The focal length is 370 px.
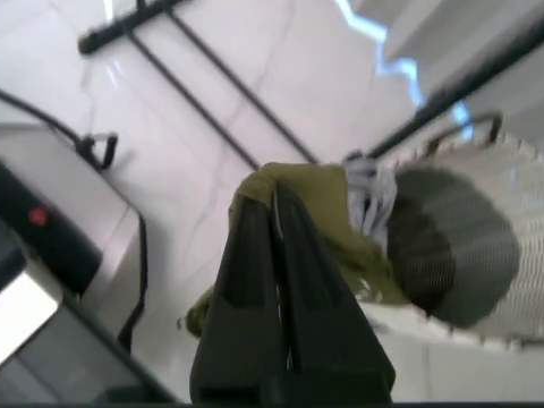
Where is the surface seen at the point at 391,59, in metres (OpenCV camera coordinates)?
(0.379, -0.464, 1.209)

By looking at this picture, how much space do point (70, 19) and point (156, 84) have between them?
0.979ft

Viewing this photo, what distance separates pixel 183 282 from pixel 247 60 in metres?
0.67

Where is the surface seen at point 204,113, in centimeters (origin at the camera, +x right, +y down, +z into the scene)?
(-18.8, -24.8, 99.2)

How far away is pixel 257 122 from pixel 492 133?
58.8 centimetres

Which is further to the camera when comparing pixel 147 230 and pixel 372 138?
pixel 372 138

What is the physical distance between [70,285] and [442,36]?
3.778 feet

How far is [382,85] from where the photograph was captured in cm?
121.6

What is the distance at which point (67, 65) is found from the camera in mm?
909

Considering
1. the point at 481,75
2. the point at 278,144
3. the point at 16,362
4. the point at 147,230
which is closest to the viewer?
the point at 16,362

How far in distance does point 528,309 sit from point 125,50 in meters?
1.08

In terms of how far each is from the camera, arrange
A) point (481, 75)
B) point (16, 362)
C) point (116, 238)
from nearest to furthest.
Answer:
point (16, 362), point (481, 75), point (116, 238)

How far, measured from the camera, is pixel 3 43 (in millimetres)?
872

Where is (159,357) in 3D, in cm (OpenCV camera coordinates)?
(-25.8, 35.0, 80.8)

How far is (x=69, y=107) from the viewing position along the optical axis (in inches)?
34.66

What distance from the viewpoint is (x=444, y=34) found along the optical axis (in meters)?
1.09

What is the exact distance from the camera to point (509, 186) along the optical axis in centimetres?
73.0

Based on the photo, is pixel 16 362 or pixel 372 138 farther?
pixel 372 138

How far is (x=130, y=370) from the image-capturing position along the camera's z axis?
0.33m

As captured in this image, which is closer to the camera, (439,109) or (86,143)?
(439,109)

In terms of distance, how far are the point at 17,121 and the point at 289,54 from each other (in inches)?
30.90

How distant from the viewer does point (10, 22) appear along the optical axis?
35.17 inches

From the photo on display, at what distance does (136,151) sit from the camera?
0.91 meters
